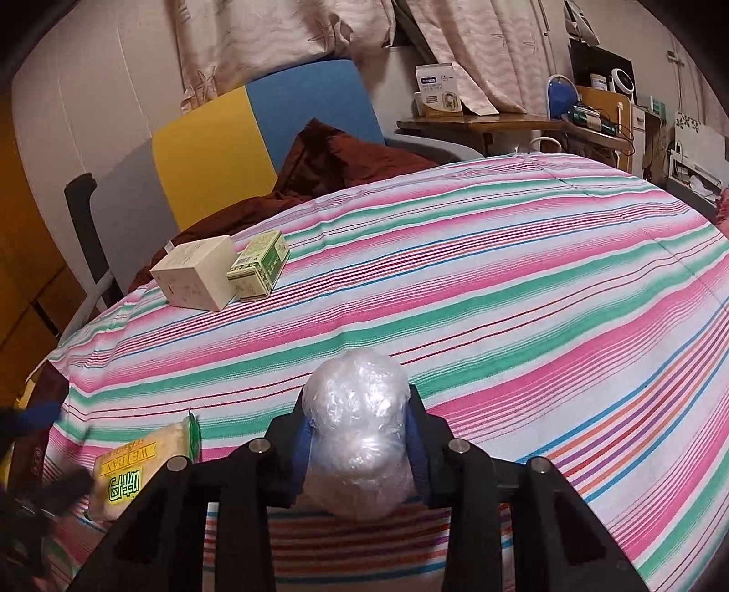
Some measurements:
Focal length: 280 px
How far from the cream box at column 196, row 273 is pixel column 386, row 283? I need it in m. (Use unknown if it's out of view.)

0.155

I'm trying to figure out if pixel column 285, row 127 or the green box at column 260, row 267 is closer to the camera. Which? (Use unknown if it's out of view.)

green box at column 260, row 267

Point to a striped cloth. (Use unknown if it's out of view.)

column 501, row 283

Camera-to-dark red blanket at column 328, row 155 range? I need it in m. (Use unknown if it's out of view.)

0.628

